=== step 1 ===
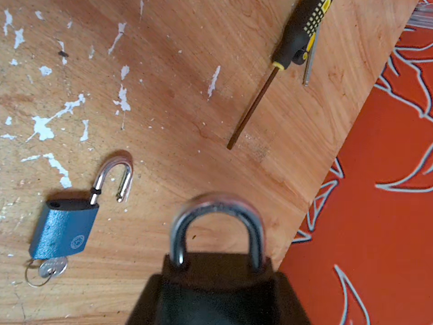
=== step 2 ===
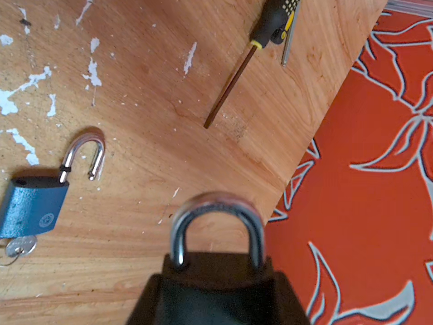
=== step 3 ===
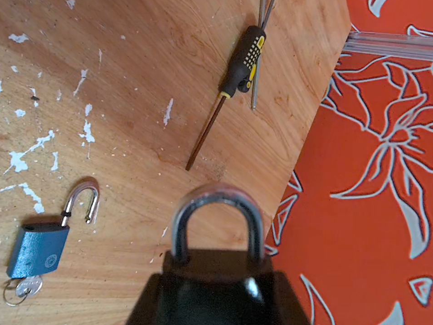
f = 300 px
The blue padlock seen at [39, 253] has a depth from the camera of 254 mm.
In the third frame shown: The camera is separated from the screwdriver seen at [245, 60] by 367 mm.
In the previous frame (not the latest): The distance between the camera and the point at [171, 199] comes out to 343 mm.
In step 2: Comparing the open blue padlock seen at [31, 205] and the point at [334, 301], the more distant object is the point at [334, 301].
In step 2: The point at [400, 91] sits 607 mm from the camera.
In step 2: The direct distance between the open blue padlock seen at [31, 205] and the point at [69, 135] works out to 49 mm.
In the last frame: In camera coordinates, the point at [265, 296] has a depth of 88 mm.
